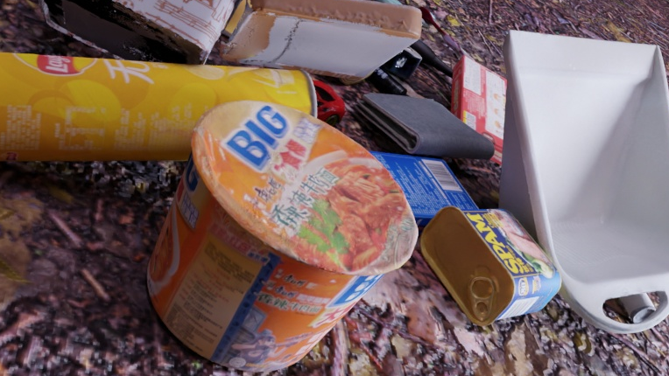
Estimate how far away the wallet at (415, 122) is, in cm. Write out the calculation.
Edge pixels: (362, 122), (488, 138)
Real size ≈ 13.3 cm
Size in the image = √((488 - 362)² + (138 - 122)²) = 127 px
Focal length ≈ 800 px
Distance = focal length · real size / size in the image = 800 · 13.3 / 127 = 83.8 cm
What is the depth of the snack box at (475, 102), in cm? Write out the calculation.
Edge pixels: (464, 53), (499, 163)
Real size ≈ 14.0 cm
Size in the image = √((499 - 464)² + (163 - 53)²) = 115 px
Distance = focal length · real size / size in the image = 800 · 14.0 / 115 = 97.4 cm
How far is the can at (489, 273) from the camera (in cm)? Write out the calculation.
Edge pixels: (445, 207), (529, 313)
Real size ≈ 11.7 cm
Size in the image = √((529 - 445)² + (313 - 207)²) = 135 px
Distance = focal length · real size / size in the image = 800 · 11.7 / 135 = 69.3 cm
